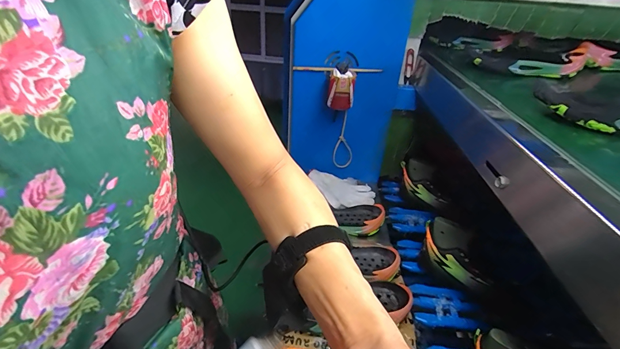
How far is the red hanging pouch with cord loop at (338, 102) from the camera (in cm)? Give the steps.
Edges: (343, 63), (338, 168)
True size ~ 28.8 cm
Size in the image = sqrt((343 - 338)**2 + (168 - 63)**2) = 105 px
Focal length ~ 320 px
Depth = focal length * true size / size in the image = 320 * 28.8 / 105 = 87.8 cm
